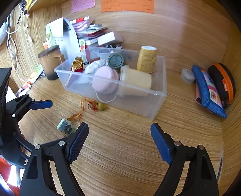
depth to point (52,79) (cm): 27.8
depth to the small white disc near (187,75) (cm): 26.0
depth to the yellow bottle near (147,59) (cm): 18.6
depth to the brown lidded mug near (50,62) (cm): 22.7
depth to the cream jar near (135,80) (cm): 17.6
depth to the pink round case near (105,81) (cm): 15.2
